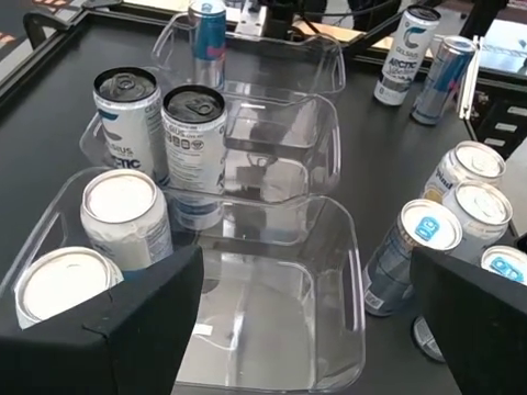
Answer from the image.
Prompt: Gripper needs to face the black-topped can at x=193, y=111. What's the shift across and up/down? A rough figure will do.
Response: 85 millimetres left, 24 millimetres up

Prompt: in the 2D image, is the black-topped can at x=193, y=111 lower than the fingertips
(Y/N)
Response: N

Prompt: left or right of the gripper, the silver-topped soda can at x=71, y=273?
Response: left

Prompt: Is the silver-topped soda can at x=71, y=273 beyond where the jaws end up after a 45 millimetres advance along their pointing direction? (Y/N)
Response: Y

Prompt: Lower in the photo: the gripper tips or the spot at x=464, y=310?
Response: the spot at x=464, y=310

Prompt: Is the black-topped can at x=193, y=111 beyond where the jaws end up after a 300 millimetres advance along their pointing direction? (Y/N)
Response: N

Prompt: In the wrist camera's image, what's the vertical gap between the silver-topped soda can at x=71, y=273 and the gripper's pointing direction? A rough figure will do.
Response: 66 millimetres down

